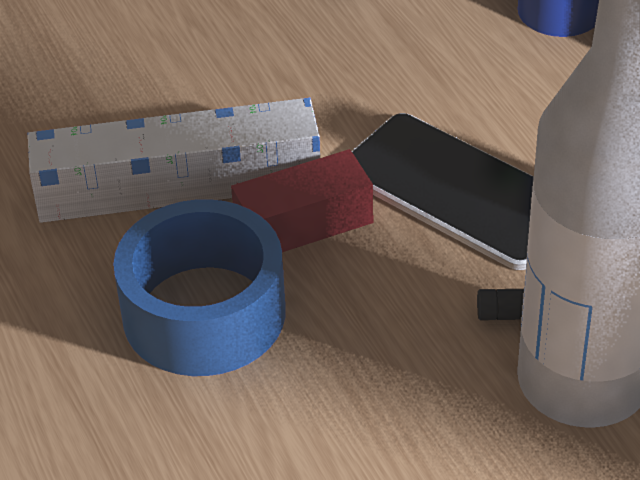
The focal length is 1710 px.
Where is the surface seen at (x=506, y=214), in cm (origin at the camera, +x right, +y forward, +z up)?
(11.6, 106.0, 1.6)

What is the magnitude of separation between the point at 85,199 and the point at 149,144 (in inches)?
2.12

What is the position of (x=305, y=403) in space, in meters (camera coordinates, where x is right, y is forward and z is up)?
(-0.008, 0.970, -0.093)

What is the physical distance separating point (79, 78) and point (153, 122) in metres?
0.123

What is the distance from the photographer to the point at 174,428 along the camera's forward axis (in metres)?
0.960

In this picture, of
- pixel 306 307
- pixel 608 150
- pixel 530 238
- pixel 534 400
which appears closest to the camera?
pixel 608 150

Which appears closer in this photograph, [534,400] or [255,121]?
[534,400]

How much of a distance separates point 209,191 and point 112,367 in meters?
0.146

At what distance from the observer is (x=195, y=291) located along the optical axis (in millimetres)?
1033

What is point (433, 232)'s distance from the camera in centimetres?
106.3

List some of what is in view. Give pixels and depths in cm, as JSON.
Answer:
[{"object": "box", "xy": [166, 157], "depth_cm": 105.5}, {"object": "phone", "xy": [450, 186], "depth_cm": 107.9}]

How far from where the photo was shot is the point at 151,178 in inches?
41.96

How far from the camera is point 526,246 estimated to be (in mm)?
1041

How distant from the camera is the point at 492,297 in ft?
3.277

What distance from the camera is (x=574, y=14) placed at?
46.46 inches

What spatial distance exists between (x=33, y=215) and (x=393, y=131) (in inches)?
9.40

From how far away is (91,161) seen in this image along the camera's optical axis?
105.2cm

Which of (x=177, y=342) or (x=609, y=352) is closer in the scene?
(x=609, y=352)
